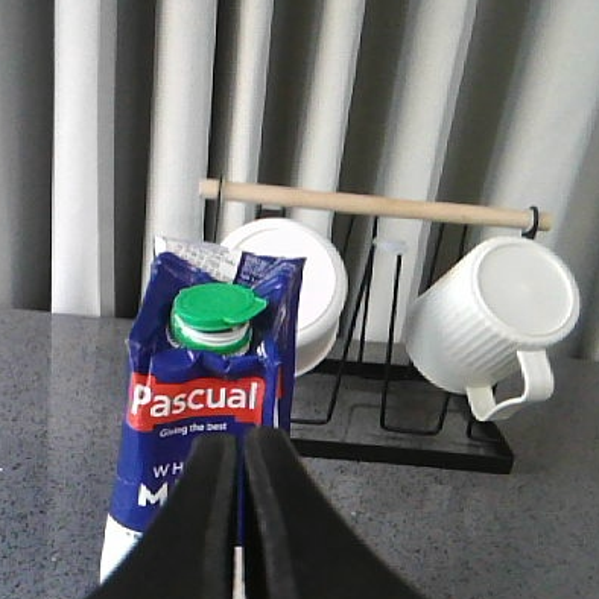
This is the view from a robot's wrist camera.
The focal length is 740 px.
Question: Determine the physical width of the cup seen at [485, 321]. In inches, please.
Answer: Just about 4.4 inches.

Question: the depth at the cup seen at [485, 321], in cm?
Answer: Maybe 44.8 centimeters.

